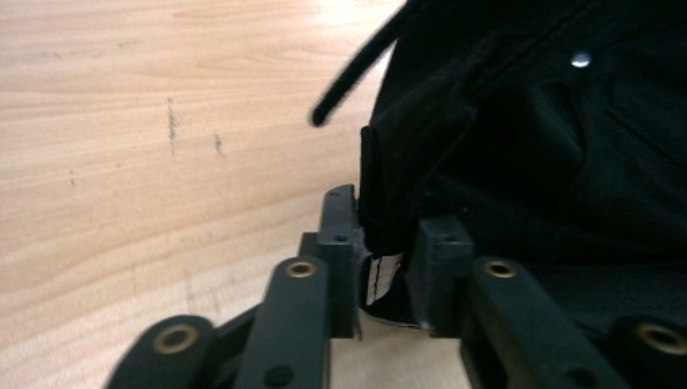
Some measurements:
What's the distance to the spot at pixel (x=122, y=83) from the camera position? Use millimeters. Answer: 190mm
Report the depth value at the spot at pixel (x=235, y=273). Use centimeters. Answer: 14cm
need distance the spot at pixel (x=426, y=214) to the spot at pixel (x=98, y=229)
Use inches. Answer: 5in
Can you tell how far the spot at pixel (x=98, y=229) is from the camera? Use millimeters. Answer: 143mm
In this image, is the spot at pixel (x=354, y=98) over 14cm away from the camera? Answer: yep
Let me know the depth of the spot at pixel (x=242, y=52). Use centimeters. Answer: 21cm
